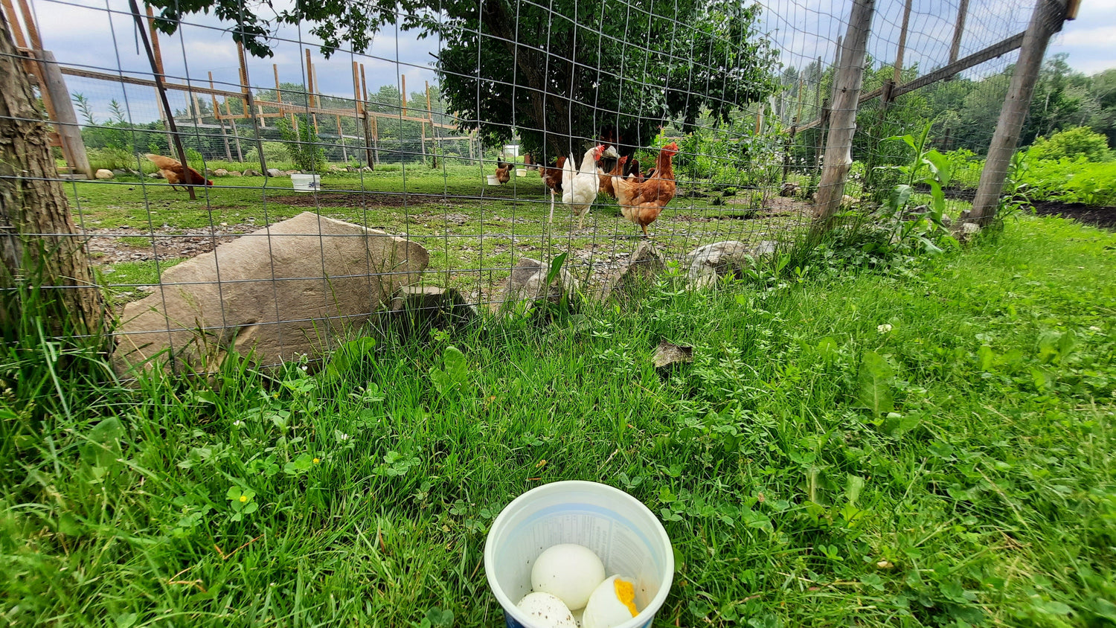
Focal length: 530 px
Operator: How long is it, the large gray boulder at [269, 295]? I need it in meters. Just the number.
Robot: 0.80
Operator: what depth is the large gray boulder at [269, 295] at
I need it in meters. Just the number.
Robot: 1.32
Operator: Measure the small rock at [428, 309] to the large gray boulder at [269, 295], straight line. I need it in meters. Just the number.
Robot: 0.39
